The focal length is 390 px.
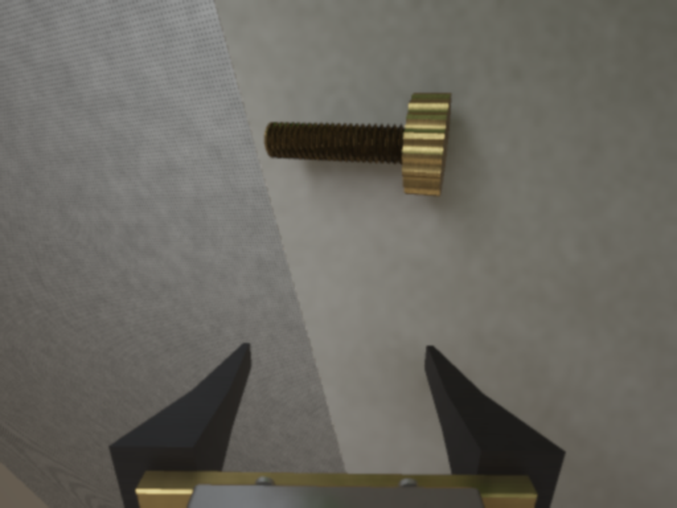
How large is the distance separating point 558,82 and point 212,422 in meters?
0.199

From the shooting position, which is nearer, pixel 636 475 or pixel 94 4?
pixel 636 475

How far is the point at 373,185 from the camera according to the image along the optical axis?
23.6 centimetres

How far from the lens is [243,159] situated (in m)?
1.055

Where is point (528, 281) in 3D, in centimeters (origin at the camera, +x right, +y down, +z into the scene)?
(11.7, 1.7, 23.9)

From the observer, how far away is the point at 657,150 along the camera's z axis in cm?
18.2

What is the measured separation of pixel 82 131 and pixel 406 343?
4.192 ft

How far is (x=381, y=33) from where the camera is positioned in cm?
19.0

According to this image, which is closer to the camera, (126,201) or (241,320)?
(126,201)

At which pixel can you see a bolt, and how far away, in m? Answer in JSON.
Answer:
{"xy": [377, 142], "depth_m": 0.187}

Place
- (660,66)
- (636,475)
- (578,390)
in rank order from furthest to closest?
(636,475) > (578,390) > (660,66)

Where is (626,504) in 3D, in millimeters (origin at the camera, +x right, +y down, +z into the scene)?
(240, 209, 324)

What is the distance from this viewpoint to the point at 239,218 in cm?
117.3

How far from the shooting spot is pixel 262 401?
169.7 centimetres

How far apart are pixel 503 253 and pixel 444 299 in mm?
52

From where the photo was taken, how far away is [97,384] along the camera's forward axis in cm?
210.6

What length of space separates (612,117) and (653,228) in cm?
6.5

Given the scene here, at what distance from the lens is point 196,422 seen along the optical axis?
0.106 m
